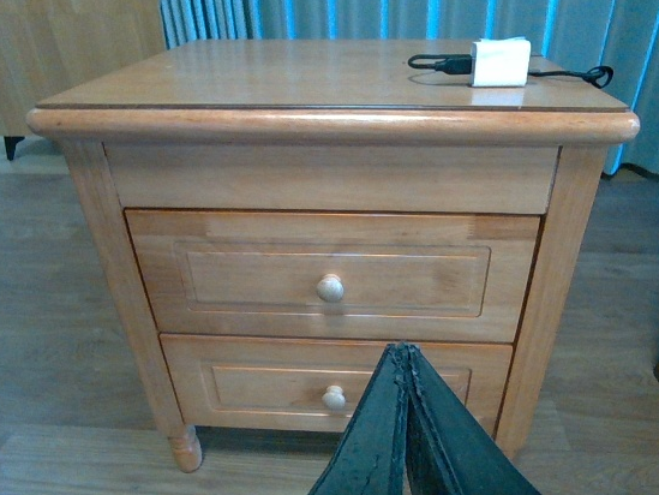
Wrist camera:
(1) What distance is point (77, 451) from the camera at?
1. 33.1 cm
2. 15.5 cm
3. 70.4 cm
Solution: 3
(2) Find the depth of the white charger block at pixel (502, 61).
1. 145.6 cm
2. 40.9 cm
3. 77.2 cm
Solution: 2
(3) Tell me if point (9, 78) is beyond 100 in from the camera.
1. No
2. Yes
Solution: 1
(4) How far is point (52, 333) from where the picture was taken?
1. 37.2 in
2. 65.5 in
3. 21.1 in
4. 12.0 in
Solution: 1
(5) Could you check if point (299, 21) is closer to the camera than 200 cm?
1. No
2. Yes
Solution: 2
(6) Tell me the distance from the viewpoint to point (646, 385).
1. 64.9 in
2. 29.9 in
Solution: 2
